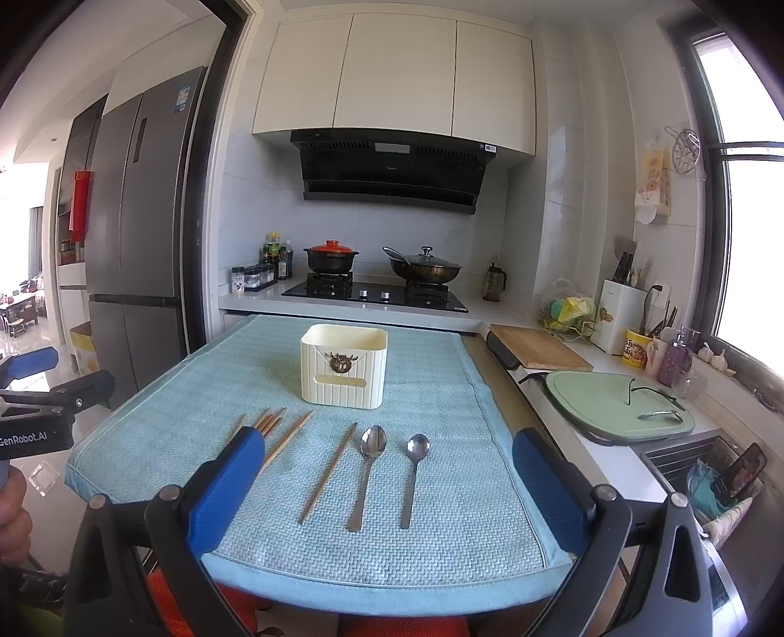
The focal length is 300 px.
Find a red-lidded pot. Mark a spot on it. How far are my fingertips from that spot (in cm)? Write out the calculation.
Where the fingertips would meet: at (389, 422), depth: about 12.9 cm
Red-lidded pot: at (330, 257), depth: about 125.1 cm
Forward = object depth - fingertip depth = 125.1 - 12.9 = 112.2 cm
Right of the fingertips: about -24.4 cm
Down from the fingertips: about -38.9 cm
Straight-line distance = sqrt(forward^2 + right^2 + down^2) = sqrt(112.2^2 + (-24.4)^2 + (-38.9)^2) = 121.2 cm
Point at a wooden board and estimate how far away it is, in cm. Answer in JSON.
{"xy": [534, 348], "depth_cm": 76.3}
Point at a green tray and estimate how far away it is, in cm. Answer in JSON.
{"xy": [592, 399], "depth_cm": 50.1}
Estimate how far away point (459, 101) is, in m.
0.96
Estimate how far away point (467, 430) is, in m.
0.53
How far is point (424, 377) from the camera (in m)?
0.73
